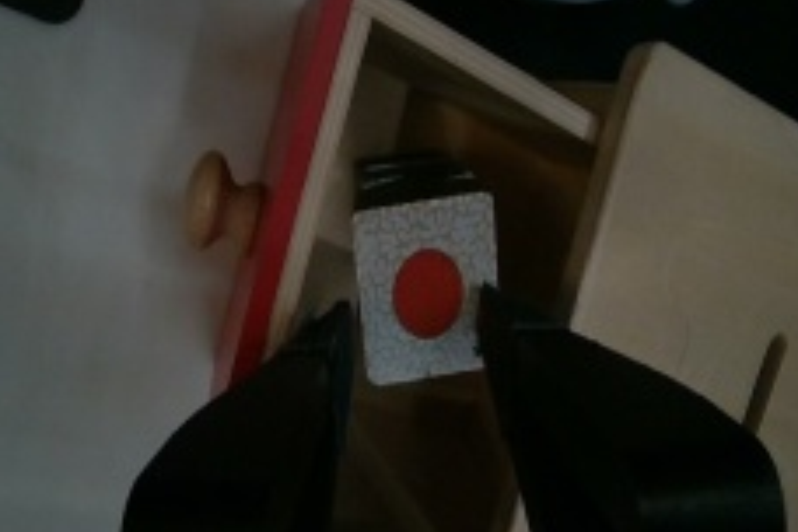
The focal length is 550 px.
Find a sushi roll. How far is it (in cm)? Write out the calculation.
Location: (421, 274)
Edges: (355, 269), (495, 269)
Size in the image = 495 - 355 = 140 px
Real size ≈ 3.7 cm
Distance from the camera = focal length * real size / size in the image = 550 * 3.7 / 140 = 14.5 cm
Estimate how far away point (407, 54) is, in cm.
16.2
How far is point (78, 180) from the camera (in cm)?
20.3
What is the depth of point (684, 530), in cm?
7.0
